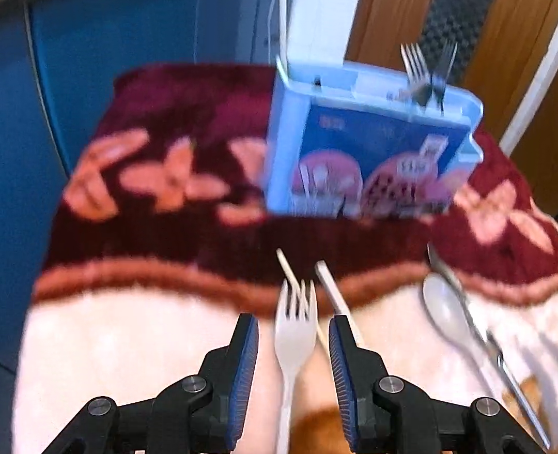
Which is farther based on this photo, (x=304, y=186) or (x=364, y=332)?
(x=304, y=186)

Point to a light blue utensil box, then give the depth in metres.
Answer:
(366, 146), 0.206 metres

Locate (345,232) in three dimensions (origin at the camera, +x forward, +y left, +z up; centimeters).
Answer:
(25.4, -5.4, -0.5)

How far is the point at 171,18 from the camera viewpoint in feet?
1.98

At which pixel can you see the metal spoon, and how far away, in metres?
(492,345), 0.192 metres

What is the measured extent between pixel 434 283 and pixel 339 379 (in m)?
0.16

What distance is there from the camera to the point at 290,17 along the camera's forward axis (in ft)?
4.20

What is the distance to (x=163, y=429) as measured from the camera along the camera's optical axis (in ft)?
0.20

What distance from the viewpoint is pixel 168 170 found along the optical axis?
0.28 meters

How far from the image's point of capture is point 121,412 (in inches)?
2.75

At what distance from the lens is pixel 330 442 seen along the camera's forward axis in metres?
0.15

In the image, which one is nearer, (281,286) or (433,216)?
(281,286)

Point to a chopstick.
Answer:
[284,27]

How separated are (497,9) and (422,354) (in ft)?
4.81

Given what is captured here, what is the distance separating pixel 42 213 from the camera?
0.49 m

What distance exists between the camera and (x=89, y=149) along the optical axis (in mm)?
287

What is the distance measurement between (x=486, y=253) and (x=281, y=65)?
246mm

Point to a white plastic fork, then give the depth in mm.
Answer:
(291, 368), 171 mm

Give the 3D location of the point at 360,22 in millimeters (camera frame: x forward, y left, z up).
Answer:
(1168, -344, 908)

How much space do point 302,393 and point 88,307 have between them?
0.495 feet

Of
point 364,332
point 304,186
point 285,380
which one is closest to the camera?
point 285,380

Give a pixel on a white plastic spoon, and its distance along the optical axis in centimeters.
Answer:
[446, 312], 20.9 centimeters
